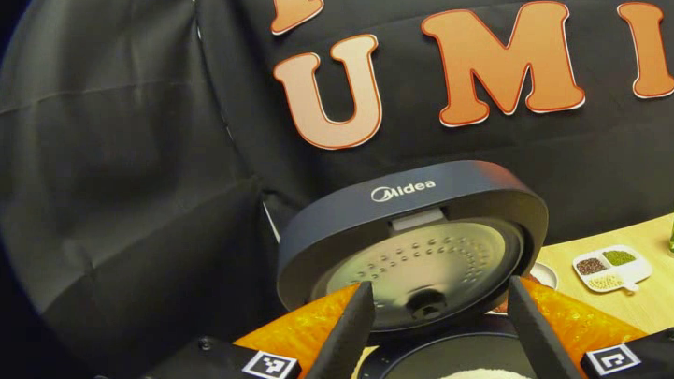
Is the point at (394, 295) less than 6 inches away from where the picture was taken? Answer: no
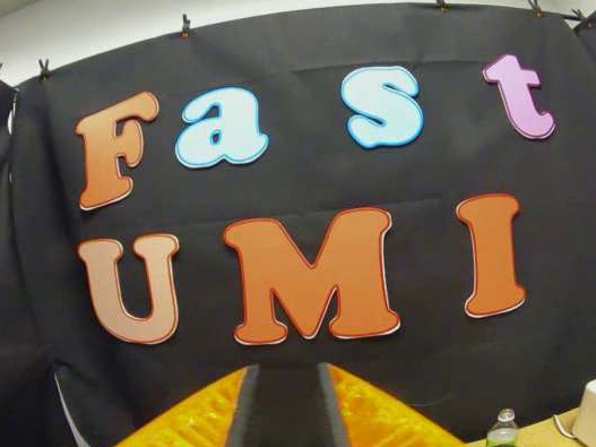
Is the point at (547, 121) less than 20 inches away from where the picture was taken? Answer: no
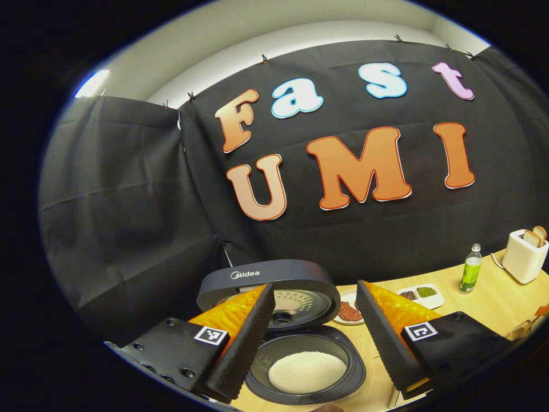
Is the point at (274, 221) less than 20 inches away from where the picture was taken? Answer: no
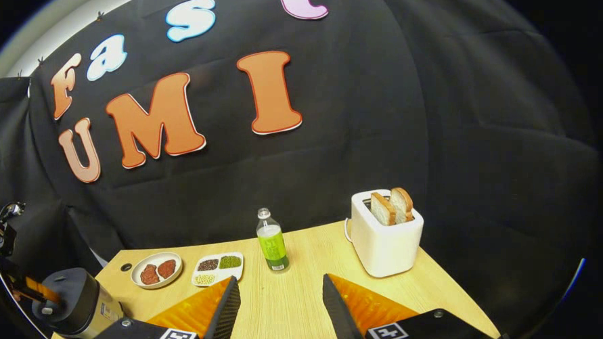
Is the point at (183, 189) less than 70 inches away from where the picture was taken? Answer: yes
